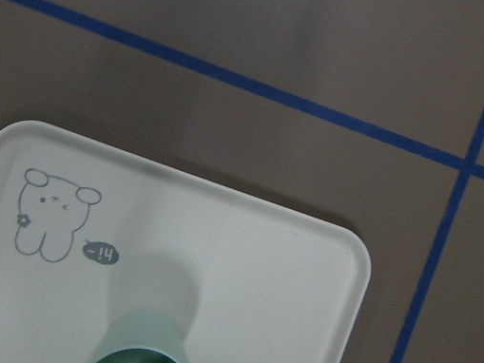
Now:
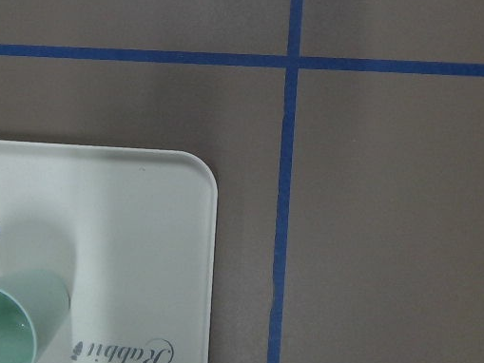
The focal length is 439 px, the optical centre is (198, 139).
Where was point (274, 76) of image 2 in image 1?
[446, 175]
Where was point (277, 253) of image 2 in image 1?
[399, 347]
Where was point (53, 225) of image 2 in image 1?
[182, 267]
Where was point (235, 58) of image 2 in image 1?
[415, 146]
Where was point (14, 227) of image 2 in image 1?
[136, 259]
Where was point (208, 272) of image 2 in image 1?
[330, 352]
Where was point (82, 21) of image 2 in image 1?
[273, 58]
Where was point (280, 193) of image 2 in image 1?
[418, 290]
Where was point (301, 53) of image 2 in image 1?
[478, 161]
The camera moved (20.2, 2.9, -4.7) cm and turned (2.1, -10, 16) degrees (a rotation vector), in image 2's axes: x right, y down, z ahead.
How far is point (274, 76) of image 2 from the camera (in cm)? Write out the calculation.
In image 1: (446, 175)
Lens distortion: small
Corrected for the turn = (446, 175) rotated by (-2.1, 10, -16) degrees = (562, 106)
Shift in x = 562 - 274 = 288 px
Pixels from centre = 562 - 198 = 364 px
Depth = (focal length * move right - pixels from centre * move ahead) / shift = (439 * 20.2 - 364 * (-4.7)) / 288 = (8867.8 - (-1710.8)) / 288 = 10578.6 / 288 = 36.7 cm
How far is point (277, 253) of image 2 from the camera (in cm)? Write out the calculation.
In image 1: (399, 347)
Lens distortion: small
Corrected for the turn = (399, 347) rotated by (-2.1, 10, -16) degrees = (566, 309)
Shift in x = 566 - 277 = 289 px
Pixels from centre = 566 - 198 = 368 px
Depth = (focal length * move right - pixels from centre * move ahead) / shift = (439 * 20.2 - 368 * (-4.7)) / 289 = (8867.8 - (-1729.6)) / 289 = 10597.4 / 289 = 36.7 cm
